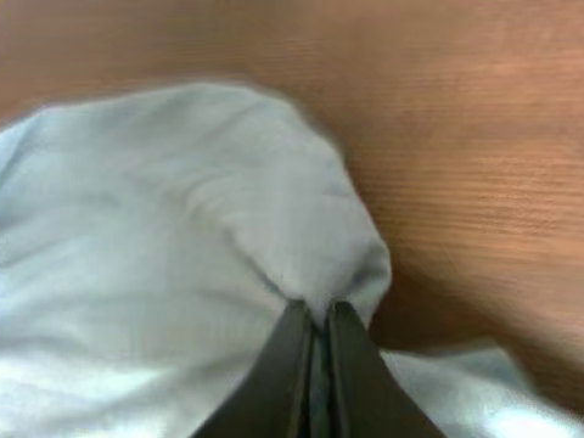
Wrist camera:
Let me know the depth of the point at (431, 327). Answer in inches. 5.0 in
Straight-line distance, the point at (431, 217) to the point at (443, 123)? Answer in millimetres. 31 mm
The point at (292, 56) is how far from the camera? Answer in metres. 0.148 m
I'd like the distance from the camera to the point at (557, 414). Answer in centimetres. 10.9 cm
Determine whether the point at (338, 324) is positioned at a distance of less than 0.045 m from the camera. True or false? False
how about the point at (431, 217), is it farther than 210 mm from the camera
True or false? False
